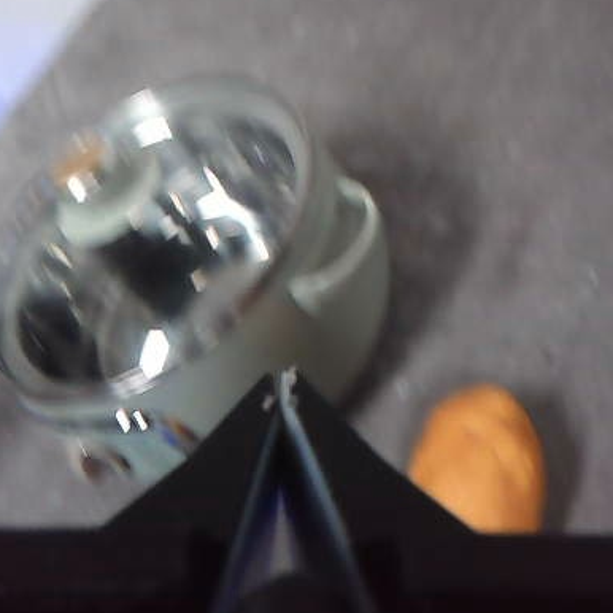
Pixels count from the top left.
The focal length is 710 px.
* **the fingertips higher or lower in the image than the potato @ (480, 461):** Higher
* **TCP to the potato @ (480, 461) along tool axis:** 0.167 meters
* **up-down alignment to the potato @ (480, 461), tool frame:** 0.143 meters down
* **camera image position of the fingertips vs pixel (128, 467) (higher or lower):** Higher
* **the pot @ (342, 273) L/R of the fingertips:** Right
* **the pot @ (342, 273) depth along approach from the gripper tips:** 0.216 meters
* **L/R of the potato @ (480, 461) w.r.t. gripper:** Right
